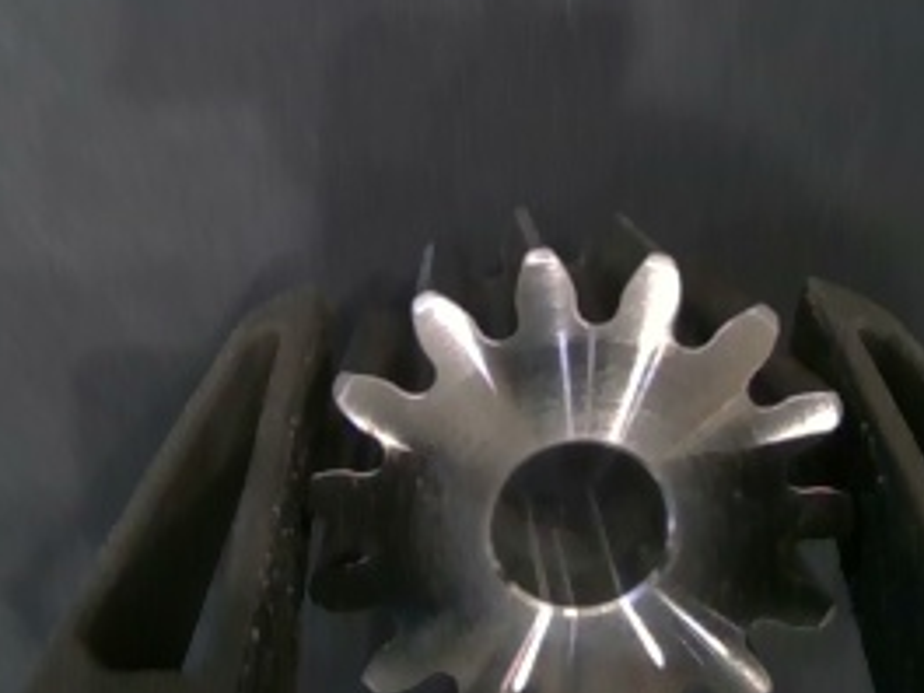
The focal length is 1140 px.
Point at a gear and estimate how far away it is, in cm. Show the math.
Position in the image: (596, 407)
Opposite edges: (383, 453), (776, 555)
Size in pixels = sqrt((776 - 383)^2 + (555 - 453)^2) = 406 px
Real size ≈ 4.0 cm
Depth = focal length * real size / size in pixels = 1140 * 4.0 / 406 = 11.2 cm
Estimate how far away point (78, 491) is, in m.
0.154
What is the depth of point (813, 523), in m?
0.105
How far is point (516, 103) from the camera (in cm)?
13.7
